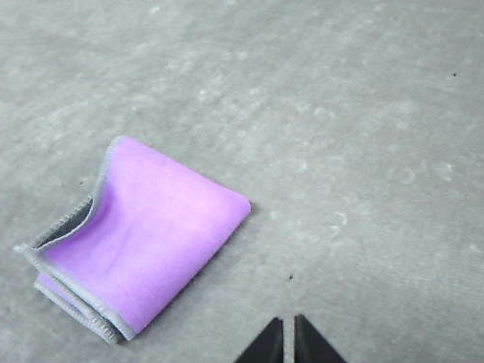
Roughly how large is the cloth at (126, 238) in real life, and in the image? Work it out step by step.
True span ≈ 13.0 cm
Endpoints: (63, 308), (188, 170)
Span in pixels = √((188 - 63)² + (308 - 170)²) = 186 px
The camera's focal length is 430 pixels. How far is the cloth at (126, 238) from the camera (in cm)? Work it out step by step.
Distance = focal length × true span / span in pixels = 430 × 13.0 / 186 = 30.1 cm
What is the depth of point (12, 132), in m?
0.44
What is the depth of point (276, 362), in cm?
9.8
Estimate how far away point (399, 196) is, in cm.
31.6
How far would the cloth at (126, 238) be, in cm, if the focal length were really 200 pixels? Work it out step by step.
Distance = focal length × true span / span in pixels = 200 × 13.0 / 186 = 14.0 cm
